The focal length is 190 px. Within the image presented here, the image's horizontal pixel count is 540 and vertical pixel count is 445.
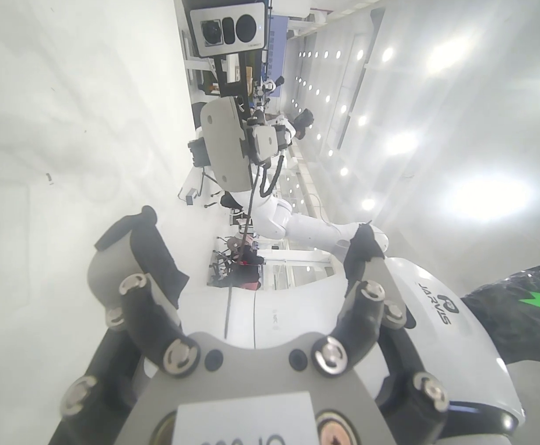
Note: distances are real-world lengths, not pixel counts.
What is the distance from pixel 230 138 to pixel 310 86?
288.86 inches

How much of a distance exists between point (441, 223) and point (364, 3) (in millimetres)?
5361

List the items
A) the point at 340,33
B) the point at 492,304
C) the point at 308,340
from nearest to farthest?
the point at 308,340, the point at 492,304, the point at 340,33

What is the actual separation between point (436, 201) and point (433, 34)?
3085 mm

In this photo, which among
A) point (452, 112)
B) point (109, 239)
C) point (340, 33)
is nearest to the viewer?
point (109, 239)

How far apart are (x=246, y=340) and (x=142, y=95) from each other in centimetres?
48.3

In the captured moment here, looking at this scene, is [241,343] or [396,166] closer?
[241,343]

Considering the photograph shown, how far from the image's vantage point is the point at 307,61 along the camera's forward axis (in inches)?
232.72

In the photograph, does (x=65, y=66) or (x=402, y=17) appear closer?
(x=65, y=66)

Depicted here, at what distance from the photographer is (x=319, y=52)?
579.9cm

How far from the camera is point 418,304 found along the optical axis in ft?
1.155

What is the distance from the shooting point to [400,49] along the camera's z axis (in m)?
4.318

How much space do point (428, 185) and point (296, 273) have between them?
3.460 meters

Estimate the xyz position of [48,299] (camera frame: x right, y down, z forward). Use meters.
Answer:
(-0.231, 0.080, 0.193)

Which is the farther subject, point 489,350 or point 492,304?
point 492,304

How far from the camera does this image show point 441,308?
0.346m

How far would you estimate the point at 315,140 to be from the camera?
21.762 ft

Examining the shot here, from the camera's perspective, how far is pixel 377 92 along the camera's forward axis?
4.891m

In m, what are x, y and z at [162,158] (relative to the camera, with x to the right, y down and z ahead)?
(-0.243, -0.145, 0.429)

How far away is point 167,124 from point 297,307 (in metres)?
0.503

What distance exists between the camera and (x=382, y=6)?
4625 mm

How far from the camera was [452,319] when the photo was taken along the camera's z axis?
336 mm

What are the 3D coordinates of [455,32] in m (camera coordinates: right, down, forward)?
(3.124, -3.221, 3.440)
